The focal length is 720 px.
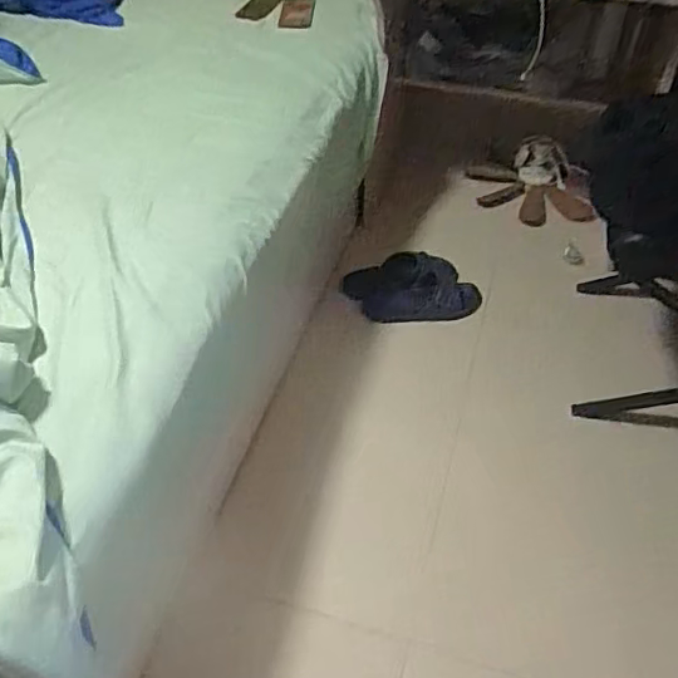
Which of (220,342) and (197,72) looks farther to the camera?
(197,72)

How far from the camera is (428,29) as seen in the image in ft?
5.771

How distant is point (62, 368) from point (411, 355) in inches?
32.64

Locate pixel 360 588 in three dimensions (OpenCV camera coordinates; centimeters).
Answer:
(3.9, 44.0, 127.3)

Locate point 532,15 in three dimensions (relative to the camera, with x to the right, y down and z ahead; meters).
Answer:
(0.436, -0.727, 1.619)

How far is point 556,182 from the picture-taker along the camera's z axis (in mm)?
1993

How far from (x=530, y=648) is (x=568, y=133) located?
4.275 feet

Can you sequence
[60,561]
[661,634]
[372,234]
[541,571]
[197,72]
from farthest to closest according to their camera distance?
[372,234] → [197,72] → [541,571] → [661,634] → [60,561]

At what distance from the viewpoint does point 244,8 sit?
1783mm

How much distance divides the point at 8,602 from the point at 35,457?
0.558 ft

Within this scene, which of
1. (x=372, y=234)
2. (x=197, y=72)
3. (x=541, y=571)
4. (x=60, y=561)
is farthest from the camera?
(x=372, y=234)

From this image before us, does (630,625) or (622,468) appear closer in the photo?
(630,625)

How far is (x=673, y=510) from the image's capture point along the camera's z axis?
1350mm

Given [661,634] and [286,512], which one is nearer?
[661,634]

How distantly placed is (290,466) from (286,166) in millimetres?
580

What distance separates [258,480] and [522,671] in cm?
56.9

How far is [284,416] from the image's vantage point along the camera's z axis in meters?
1.499

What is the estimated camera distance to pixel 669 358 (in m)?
1.484

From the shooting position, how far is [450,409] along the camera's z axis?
1.593 metres

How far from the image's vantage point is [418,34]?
1.782 m

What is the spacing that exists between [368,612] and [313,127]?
0.923 meters

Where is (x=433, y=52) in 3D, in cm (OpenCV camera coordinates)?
(24.0, -72.8, 182.7)

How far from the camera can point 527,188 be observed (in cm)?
203.8
